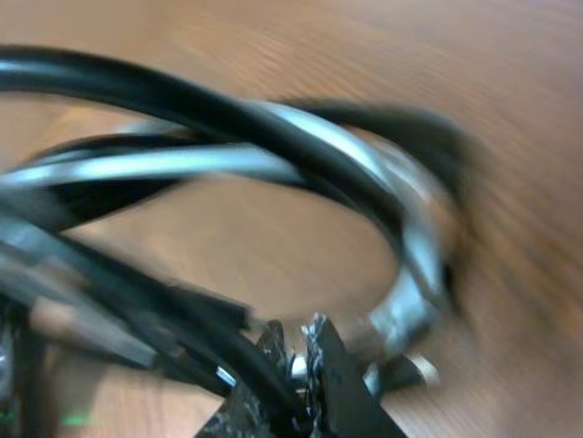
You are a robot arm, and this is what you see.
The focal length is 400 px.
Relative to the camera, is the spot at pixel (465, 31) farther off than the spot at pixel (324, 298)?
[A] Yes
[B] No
A
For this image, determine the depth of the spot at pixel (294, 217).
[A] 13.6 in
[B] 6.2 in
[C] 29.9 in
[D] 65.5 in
A
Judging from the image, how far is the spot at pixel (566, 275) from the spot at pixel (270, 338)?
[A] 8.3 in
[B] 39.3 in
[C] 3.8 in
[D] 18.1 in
A
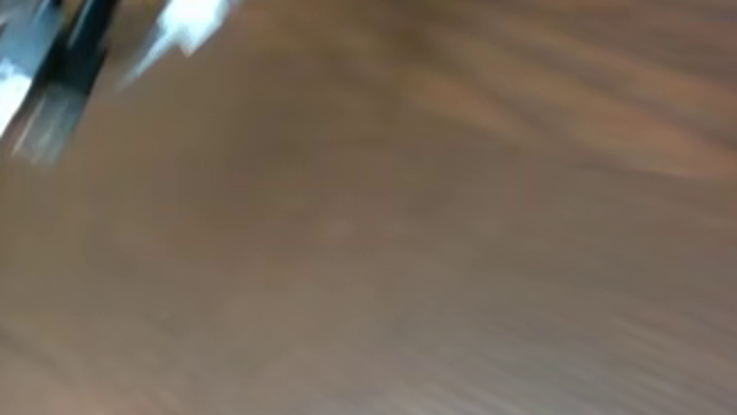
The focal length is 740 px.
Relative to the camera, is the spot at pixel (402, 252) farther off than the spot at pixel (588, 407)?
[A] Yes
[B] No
A
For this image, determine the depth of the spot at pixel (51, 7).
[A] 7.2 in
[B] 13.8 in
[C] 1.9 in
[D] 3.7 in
A
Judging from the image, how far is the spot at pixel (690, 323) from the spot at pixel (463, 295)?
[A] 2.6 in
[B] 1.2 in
A
